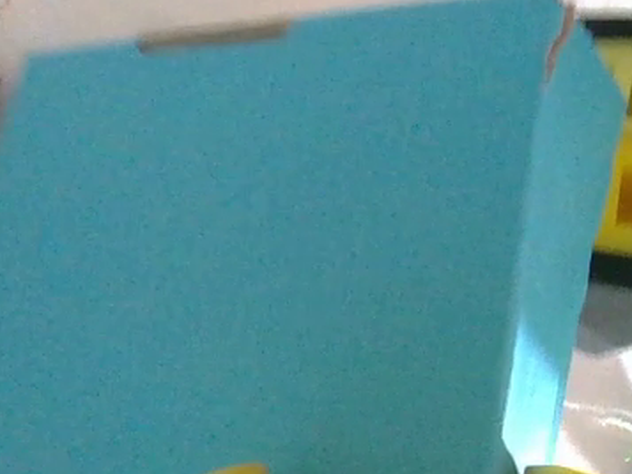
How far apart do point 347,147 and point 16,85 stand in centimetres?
11.3

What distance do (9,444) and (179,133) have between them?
6.8 centimetres

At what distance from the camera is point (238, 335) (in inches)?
4.31

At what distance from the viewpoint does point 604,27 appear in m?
0.122

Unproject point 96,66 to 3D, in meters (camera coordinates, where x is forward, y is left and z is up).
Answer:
(0.150, 0.046, 0.036)

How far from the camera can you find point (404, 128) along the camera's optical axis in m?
0.098

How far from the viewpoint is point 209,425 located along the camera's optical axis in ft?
0.356

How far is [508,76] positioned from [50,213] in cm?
9.8

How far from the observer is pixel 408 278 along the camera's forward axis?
0.298 ft

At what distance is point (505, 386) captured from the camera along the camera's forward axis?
0.272 ft

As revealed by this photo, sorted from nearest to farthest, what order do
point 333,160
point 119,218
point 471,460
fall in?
1. point 471,460
2. point 333,160
3. point 119,218

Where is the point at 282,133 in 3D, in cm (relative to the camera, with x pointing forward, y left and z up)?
(11.4, 0.5, 1.7)

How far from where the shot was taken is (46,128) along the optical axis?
15.3cm

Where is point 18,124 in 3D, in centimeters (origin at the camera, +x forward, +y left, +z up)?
(15.9, 6.5, 2.5)

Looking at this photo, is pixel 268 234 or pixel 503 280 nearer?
pixel 503 280

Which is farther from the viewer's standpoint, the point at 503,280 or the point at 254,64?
the point at 254,64

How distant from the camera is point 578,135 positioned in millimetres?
91

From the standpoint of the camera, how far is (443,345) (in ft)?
0.282

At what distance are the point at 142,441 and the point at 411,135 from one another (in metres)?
0.066

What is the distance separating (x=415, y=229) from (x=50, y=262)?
0.083 metres

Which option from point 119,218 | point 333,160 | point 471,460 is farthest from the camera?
point 119,218

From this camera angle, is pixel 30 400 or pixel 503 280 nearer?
pixel 503 280
